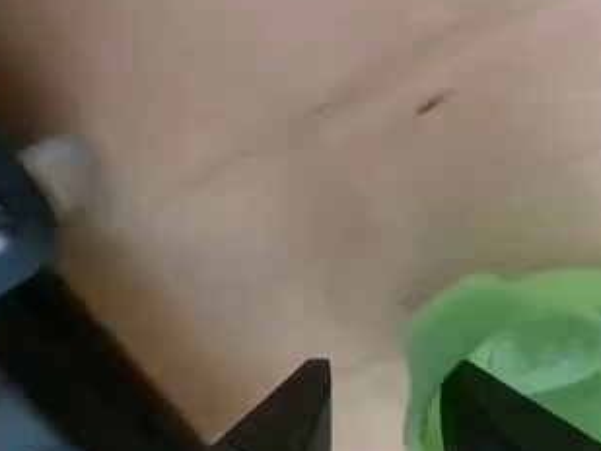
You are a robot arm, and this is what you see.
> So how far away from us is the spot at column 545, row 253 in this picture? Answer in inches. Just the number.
4.4
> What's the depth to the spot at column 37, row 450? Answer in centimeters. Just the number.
11.1
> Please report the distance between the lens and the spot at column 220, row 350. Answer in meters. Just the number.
0.128
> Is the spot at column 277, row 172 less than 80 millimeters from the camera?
No
